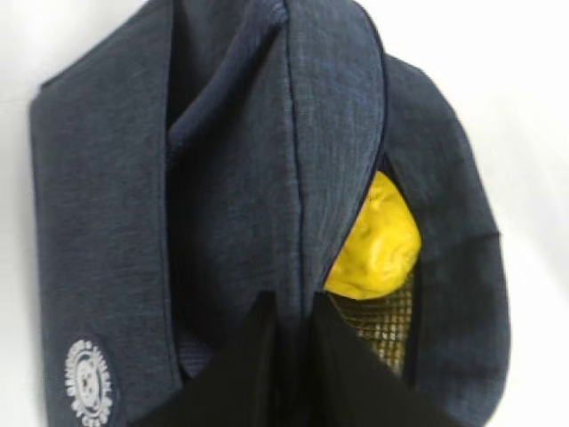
- what is distance of pixel (209,375) to the camera
Answer in a sentence.
- It's 3.0 inches away.
- What's the distance from my viewpoint to pixel (26,218)? Answer in a sentence.
- The depth is 9.9 inches.
- Work out whether pixel (524,196) or pixel (3,258) is the more distant one. Answer in a sentence.
- It would be pixel (524,196).
- whats closer to the camera pixel (6,396) or pixel (409,56)
Tell me briefly.
- Pixel (6,396), I think.
- is pixel (535,193) closer than 10 inches to the camera
(Y/N)
- N
- I need the actual distance from pixel (26,218) to pixel (409,56), not the on-screen one. Tell me briefly.
- ~13.3 inches
